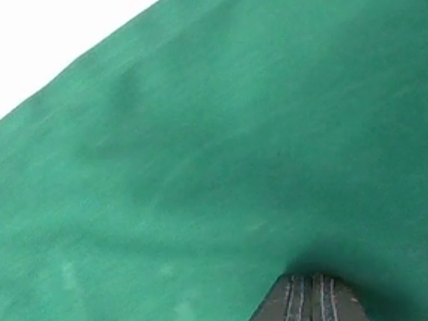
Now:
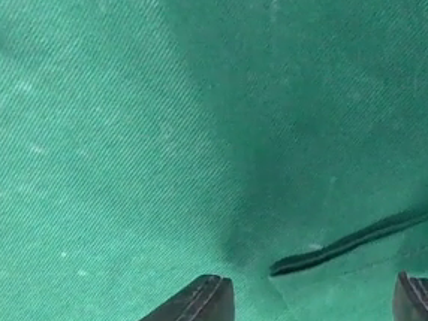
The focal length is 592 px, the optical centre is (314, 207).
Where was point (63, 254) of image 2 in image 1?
out of view
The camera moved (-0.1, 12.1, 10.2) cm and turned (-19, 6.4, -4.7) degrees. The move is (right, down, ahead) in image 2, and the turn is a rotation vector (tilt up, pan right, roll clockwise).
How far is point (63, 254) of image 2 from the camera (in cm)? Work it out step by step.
In image 1: out of view, so can't triangulate
Depth: about 15.4 cm
